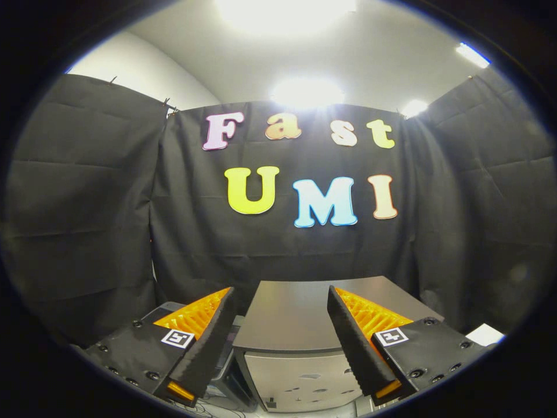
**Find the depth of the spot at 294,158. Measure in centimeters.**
approx. 110 cm

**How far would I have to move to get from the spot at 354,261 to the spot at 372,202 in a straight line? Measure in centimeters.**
approx. 40 cm

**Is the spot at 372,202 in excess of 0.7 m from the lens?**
yes

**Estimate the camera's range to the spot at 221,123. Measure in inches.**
approx. 45 in

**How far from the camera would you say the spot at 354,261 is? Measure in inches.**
approx. 38 in

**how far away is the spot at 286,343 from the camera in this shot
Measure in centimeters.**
approx. 21 cm

